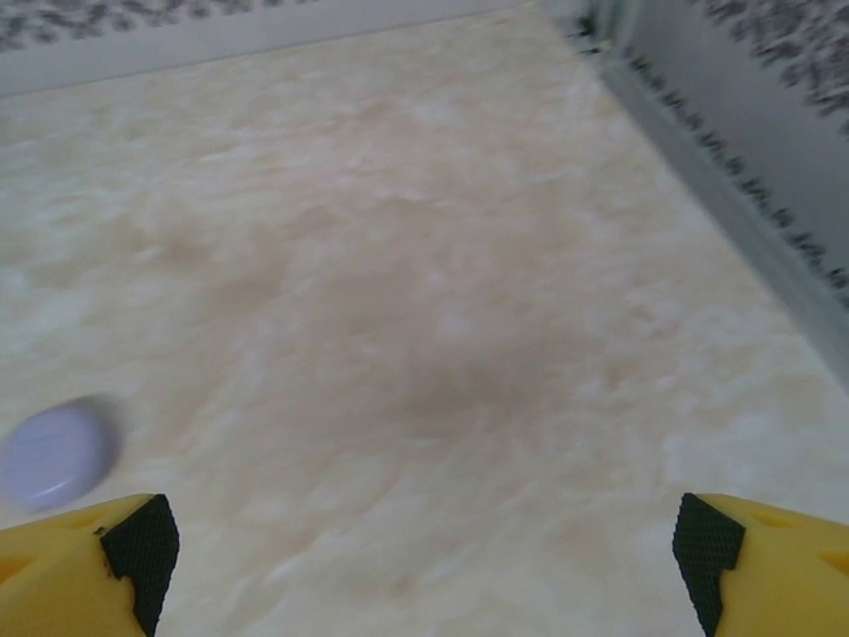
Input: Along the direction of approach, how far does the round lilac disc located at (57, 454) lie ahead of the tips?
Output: Approx. 122 millimetres.
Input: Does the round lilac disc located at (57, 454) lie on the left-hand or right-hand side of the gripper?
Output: Left.
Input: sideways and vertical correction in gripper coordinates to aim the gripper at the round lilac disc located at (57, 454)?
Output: 171 millimetres to the left, 87 millimetres down.
